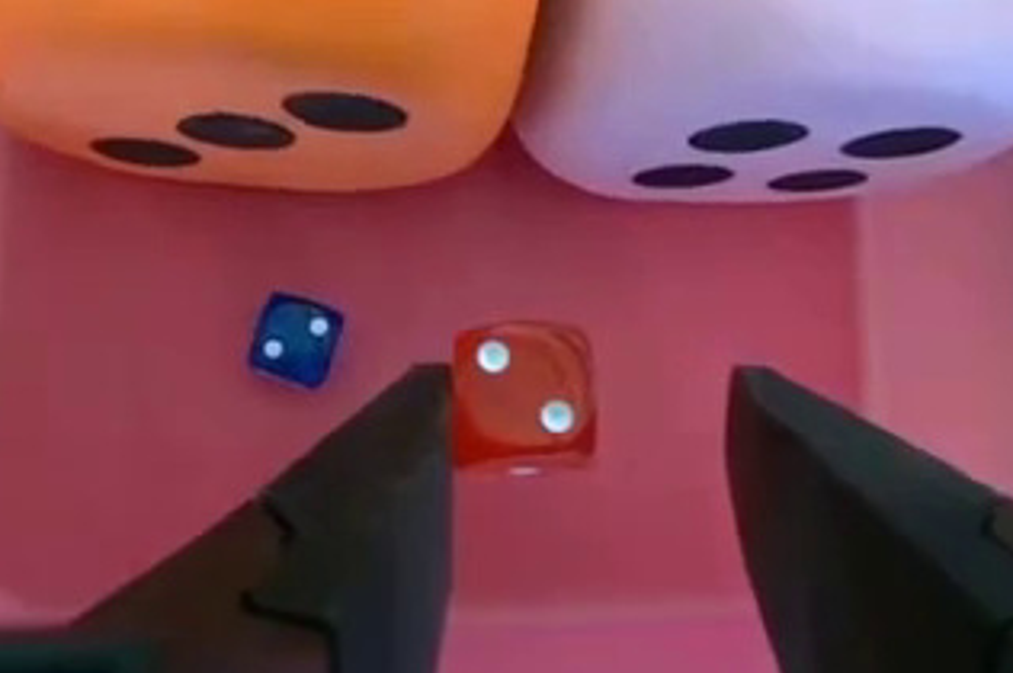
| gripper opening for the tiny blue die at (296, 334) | 1.4 cm |
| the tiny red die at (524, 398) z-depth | 10.3 cm |
